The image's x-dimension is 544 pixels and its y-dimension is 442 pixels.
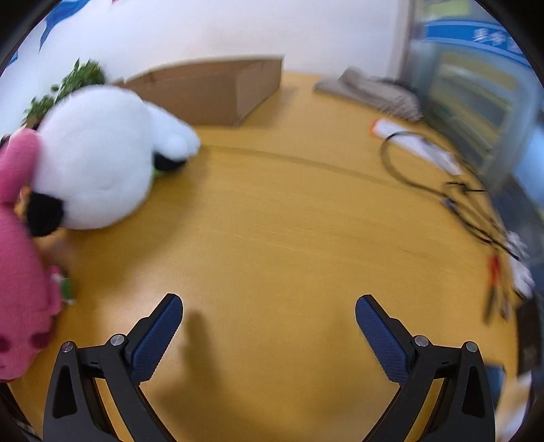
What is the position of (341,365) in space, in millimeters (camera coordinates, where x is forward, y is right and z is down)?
(104, 44, 79)

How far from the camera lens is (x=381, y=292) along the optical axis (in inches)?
5.32

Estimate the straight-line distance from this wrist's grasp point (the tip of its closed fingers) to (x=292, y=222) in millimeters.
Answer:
66

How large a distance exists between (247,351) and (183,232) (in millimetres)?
105

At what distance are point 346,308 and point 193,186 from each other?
17.6 centimetres

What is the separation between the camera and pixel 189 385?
0.093m

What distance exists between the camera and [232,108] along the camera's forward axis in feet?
0.831

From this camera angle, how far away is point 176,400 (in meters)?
0.086

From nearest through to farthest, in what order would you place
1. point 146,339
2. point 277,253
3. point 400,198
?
point 146,339 < point 277,253 < point 400,198

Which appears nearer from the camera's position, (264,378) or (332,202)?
(264,378)

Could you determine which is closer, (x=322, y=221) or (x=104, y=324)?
(x=104, y=324)

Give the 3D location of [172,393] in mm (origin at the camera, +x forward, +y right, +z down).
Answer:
(88, -58, 94)

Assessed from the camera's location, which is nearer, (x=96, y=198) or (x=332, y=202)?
(x=96, y=198)

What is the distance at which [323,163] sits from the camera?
232 millimetres

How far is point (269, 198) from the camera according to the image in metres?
0.189

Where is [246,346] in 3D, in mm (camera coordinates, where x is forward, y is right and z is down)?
(112, -14, 67)

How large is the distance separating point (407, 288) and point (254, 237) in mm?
130

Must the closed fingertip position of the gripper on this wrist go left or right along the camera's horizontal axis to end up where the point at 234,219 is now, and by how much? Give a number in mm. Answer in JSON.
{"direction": "left", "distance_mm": 30}

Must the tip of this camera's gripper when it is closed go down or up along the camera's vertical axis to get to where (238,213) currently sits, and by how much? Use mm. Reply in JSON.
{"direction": "up", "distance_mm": 55}

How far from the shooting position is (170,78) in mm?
475

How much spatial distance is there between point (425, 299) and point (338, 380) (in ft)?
0.317

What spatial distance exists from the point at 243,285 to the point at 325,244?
7.0 centimetres

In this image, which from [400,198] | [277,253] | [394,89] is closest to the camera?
[277,253]

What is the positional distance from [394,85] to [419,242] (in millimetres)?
728

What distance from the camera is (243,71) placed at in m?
0.234

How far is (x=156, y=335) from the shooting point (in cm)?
7.5

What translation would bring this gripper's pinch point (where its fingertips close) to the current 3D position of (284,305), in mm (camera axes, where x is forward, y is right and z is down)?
(0, 8, 9)
